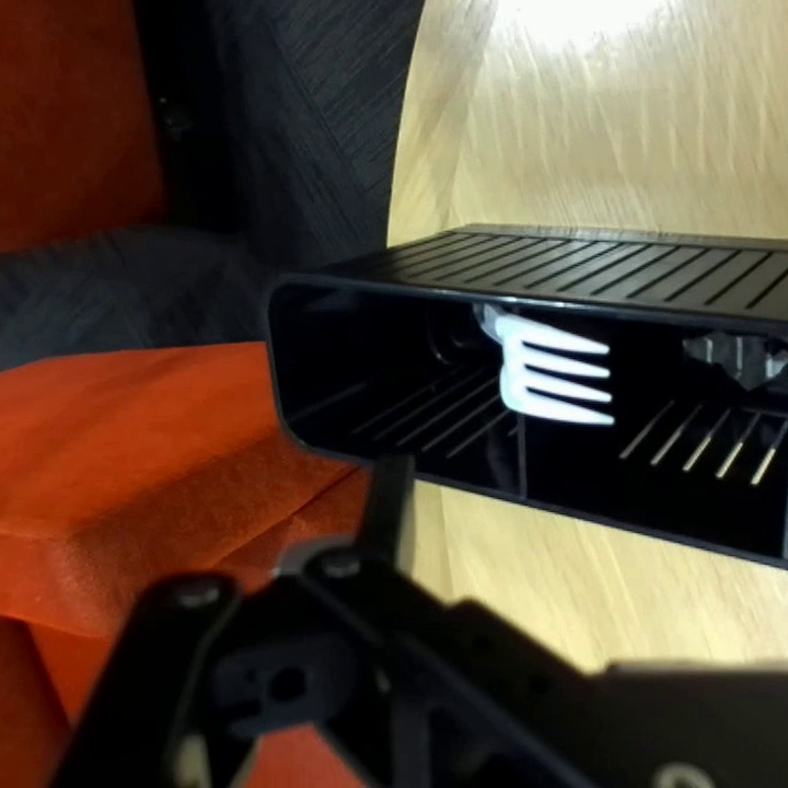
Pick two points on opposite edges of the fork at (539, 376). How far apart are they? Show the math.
Physical span ≈ 2.3 cm
Opposite edges: (526, 415), (556, 327)
Span in the image = √((556 − 526)² + (415 − 327)²) = 93 px
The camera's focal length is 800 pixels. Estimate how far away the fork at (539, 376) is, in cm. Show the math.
Distance = focal length × physical span / span in the image = 800 × 2.3 / 93 = 19.8 cm
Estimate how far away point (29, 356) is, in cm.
169.3
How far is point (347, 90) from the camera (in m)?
1.011
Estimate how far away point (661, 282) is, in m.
0.209
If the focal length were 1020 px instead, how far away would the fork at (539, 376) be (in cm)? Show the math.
Distance = focal length × physical span / span in the image = 1020 × 2.3 / 93 = 25.2 cm
